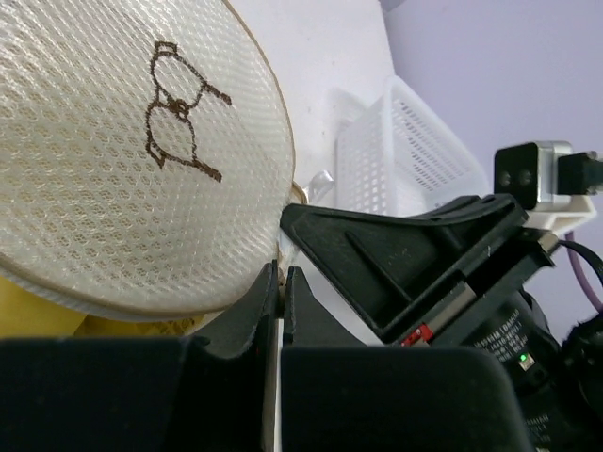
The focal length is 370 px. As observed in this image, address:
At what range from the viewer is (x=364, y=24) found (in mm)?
653

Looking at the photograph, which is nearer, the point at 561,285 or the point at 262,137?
the point at 262,137

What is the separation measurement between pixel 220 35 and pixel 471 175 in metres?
0.568

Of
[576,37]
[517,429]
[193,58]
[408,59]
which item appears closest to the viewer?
[517,429]

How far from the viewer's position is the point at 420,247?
0.645 ft

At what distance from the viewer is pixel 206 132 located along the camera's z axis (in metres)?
0.166

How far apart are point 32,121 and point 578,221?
25.8cm

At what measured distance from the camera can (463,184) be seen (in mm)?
647

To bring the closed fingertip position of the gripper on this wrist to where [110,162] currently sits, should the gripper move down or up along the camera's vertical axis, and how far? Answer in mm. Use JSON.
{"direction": "up", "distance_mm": 41}

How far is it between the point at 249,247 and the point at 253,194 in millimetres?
28

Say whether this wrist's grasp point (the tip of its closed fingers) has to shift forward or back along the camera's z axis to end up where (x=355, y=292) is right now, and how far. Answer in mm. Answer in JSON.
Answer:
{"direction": "forward", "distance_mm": 43}

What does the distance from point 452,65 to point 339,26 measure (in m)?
0.243

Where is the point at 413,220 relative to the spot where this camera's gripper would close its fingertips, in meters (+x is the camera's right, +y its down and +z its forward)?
(0.064, -0.022, 0.041)

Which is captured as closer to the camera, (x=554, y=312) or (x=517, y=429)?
(x=517, y=429)

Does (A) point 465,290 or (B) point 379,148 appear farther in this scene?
(B) point 379,148

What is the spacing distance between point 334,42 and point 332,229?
46.9cm

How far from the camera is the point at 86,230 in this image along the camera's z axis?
0.117 m

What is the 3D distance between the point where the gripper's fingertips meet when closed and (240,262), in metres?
0.024

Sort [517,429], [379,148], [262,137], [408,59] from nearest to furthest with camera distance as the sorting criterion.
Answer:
[517,429] → [262,137] → [379,148] → [408,59]

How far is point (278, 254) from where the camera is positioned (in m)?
0.182

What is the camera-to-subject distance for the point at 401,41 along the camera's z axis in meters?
0.749

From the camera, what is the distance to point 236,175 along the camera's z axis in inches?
6.89

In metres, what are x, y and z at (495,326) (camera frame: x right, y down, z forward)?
(0.100, 0.050, 0.187)

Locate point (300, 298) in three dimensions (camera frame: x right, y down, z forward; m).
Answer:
(0.000, 0.020, 0.104)

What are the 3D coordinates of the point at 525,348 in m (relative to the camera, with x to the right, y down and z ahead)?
(0.117, 0.063, 0.190)

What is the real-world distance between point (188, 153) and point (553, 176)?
20.3 cm

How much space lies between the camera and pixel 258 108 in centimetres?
18.9
